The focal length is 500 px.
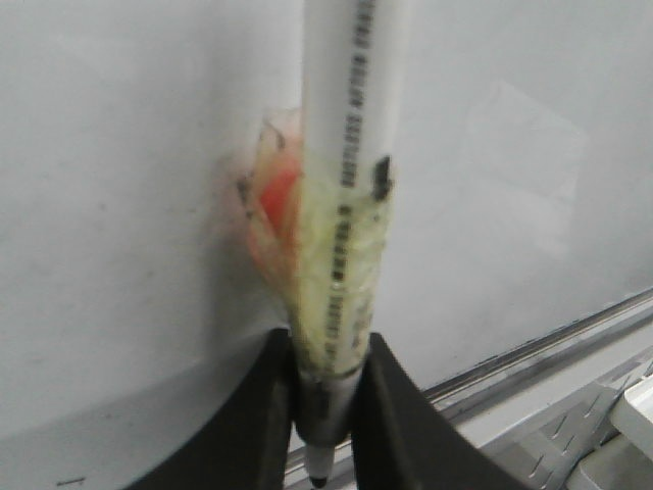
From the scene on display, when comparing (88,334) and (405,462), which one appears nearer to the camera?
(405,462)

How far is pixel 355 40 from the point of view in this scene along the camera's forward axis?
0.058 m

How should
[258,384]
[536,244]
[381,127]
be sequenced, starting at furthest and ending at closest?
[536,244] > [258,384] > [381,127]

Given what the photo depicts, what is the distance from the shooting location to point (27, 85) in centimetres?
6.6

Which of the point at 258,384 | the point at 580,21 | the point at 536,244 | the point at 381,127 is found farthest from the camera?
the point at 536,244

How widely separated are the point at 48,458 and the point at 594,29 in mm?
153

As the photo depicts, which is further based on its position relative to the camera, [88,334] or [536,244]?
[536,244]

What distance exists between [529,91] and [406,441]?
8.8cm

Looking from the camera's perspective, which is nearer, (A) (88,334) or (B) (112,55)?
(B) (112,55)

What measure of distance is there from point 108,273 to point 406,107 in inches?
2.53

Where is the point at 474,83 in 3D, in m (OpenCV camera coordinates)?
(0.032, -0.031, 0.110)

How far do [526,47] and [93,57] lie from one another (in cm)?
9.0

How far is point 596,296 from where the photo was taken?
221mm

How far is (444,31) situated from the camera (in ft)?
0.322

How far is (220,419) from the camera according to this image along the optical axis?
77mm

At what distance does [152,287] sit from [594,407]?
0.377 m

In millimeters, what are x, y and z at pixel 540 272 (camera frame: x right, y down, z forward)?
(74, 17, 176)

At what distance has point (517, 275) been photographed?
0.168 m

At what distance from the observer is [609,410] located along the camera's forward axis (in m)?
0.401

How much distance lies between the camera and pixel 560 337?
0.714 feet

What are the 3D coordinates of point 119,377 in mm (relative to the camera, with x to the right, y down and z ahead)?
(-39, 29, 95)

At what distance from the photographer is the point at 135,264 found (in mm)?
86

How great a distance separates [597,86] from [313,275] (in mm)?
104
